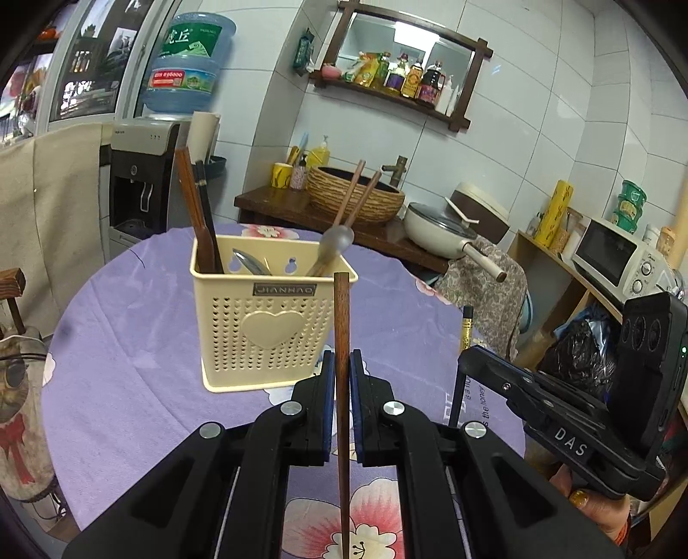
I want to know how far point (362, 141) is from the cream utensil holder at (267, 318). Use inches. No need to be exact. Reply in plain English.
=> distance from point (362, 141) to the cream utensil holder at (267, 318) is roughly 46 inches
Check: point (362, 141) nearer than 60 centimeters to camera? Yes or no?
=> no
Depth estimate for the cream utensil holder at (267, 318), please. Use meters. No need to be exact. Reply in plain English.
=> Relative to the camera, the cream utensil holder at (267, 318) sits at a depth of 0.22 meters.
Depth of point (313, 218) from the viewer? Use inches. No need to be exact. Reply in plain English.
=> Point (313, 218) lies at roughly 34 inches from the camera.
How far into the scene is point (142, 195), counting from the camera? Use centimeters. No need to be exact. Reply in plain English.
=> The estimated depth of point (142, 195) from the camera is 66 centimeters.
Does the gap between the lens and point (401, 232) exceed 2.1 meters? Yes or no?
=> no
